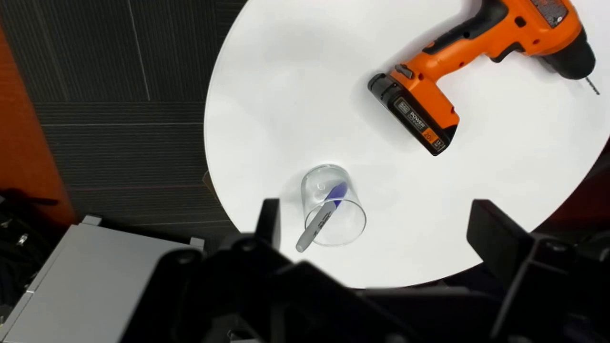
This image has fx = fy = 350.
Q1. Seen from the camera, is the motion right or left when the hand shifts sideways from where the cup is to where the drill is? Answer in JSON.
A1. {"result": "right"}

Q2. If the arm must grab whichever item is horizontally nearer the right edge of the image, which does it take, the cup or the drill? Answer in JSON.
A2. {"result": "the drill"}

Q3. Suppose the wrist-camera picture is spun 180 degrees. Of the drill or the cup, which ends up closer to the image's bottom? Answer in JSON.
A3. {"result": "the drill"}

Q4. Suppose the image is rotated 180 degrees. Which of the drill or the cup would end up nearer the bottom edge? Answer in JSON.
A4. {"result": "the drill"}

